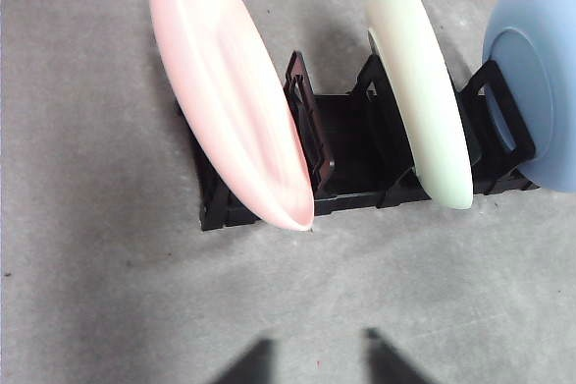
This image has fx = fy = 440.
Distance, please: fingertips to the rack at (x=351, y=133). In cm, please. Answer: 32.7 cm
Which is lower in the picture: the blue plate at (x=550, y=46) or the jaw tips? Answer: the jaw tips
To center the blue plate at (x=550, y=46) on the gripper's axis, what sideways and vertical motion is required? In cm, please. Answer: right 17.3 cm; up 8.7 cm
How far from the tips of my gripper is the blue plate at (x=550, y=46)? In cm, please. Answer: 32.6 cm
